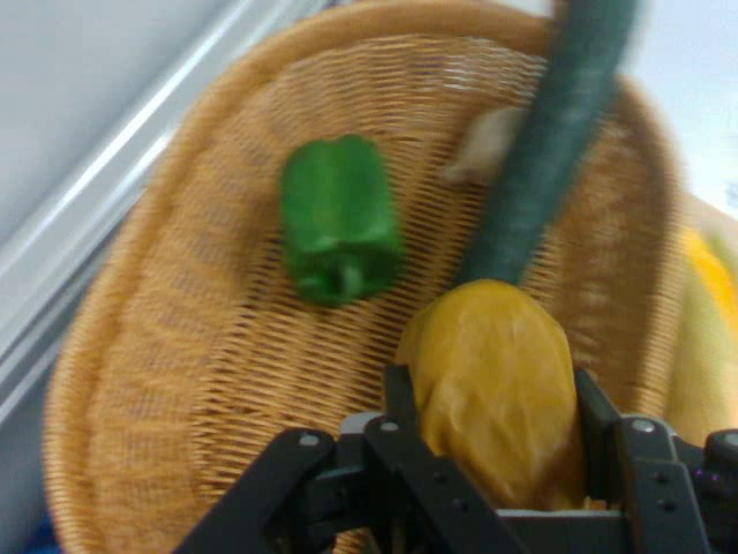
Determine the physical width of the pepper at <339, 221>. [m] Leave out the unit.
0.061
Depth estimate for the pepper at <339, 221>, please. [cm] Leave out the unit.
35.4
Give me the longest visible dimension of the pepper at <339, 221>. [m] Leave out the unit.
0.088
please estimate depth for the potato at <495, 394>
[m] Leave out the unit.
0.159
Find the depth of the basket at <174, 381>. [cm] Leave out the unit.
37.7
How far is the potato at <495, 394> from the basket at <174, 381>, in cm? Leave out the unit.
25.7
